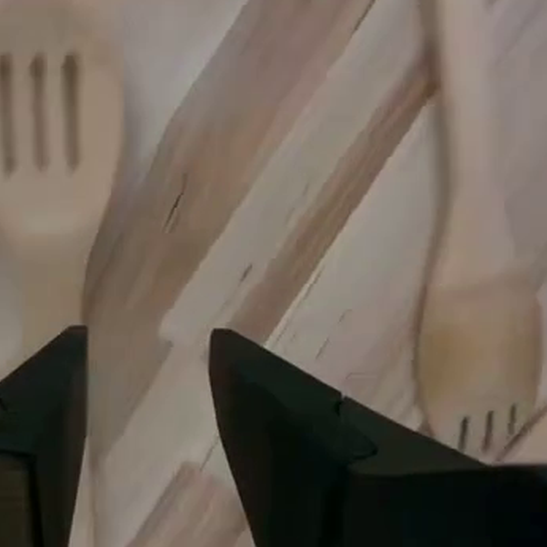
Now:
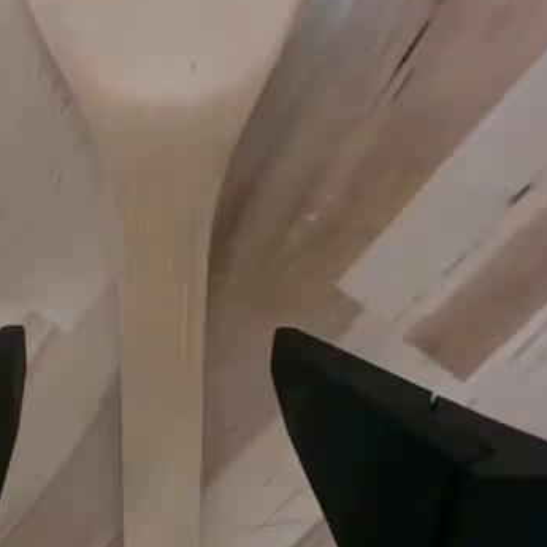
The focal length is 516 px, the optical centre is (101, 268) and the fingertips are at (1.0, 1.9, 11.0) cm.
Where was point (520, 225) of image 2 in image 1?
[249, 291]
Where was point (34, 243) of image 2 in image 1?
out of view
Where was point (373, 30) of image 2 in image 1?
[154, 198]
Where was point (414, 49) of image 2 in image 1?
[176, 207]
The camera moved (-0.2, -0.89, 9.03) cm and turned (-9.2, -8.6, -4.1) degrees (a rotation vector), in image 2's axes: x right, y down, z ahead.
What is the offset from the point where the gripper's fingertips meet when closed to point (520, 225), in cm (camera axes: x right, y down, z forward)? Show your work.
In image 1: (249, 291)
Lens distortion: small
Corrected for the turn = (249, 291) rotated by (9.2, 8.6, 4.1) degrees = (339, 221)
Disparity in x = 339 - 520 = -181 px
Pixels from centre = 339 - 101 = 238 px
Depth = (focal length × move right - pixels from centre × move ahead) / disparity = (516 × (-0.2) - 238 × 9.03) / (-181) = (-103.2 - 2149.14) / (-181) = -2252.34 / (-181) = 12.4 cm
Right of the camera = (x - centre x) × depth / focal length = (520 - 101) × 12.4 / 516 = 10.1 cm
Down from the camera = (y - centre y) × depth / focal length = (225 - 268) × 12.4 / 516 = -1.0 cm
Offset = (right, down, depth) - fingertips = (10.1, -1.0, 12.4) - (1.0, 1.9, 11.0) = (9.1, -2.9, 1.4) cm
Between the fingers? no
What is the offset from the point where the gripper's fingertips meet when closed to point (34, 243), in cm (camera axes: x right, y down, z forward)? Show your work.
In image 1: out of view, so can't triangulate
Depth by eye ≈ 12.2 cm
Right of the camera = (x - centre x) × depth / focal length = (34 - 101) × 12.2 / 516 = -1.6 cm
Down from the camera = (y - centre y) × depth / focal length = (243 - 268) × 12.2 / 516 = -0.6 cm
Offset = (right, down, depth) - fingertips = (-1.6, -0.6, 12.2) - (1.0, 1.9, 11.0) = (-2.6, -2.5, 1.2) cm
Between the fingers? no
